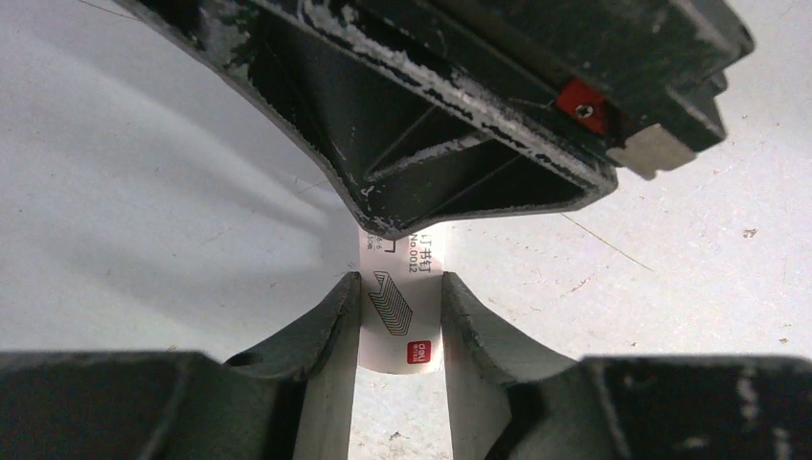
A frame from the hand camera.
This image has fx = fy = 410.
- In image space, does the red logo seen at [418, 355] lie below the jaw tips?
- Yes.
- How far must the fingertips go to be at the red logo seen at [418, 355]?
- Something like 0.027 m.
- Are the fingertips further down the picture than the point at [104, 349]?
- No.
